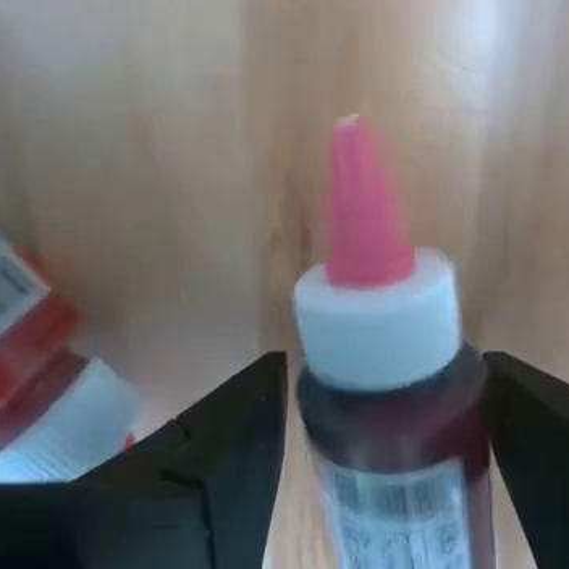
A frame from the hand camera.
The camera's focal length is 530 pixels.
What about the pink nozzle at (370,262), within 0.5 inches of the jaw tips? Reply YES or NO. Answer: NO.
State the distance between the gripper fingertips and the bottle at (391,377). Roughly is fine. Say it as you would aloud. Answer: One inch.
